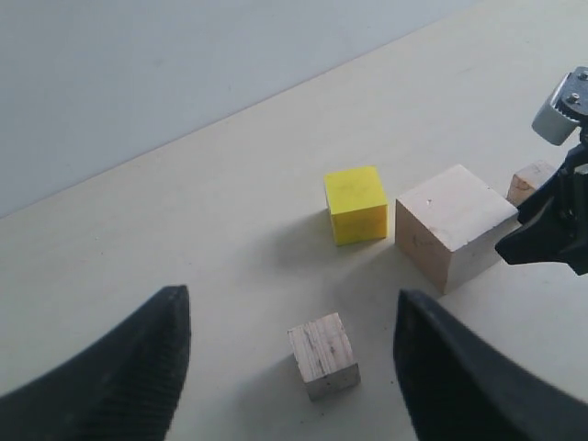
How close are the fingertips to the yellow cube near (x=356, y=197), distance-wise? Measure in m. Reply in plain English. Straight-line range from the fingertips to the yellow cube near (x=356, y=197): 0.373 metres.
State the lateral offset of the large block near (x=452, y=218) with respect to the gripper tips. Measure in m. Answer in a sentence. Relative to the jaws, the side-to-side position of the large block near (x=452, y=218) is 0.148 metres to the right.
How far must I push the gripper forward so the fingertips line up with the large block near (x=452, y=218)? Measure in m. Answer in a sentence. Moving straight along its axis, the tool tip reaches the level of the large block near (x=452, y=218) after 0.290 metres.
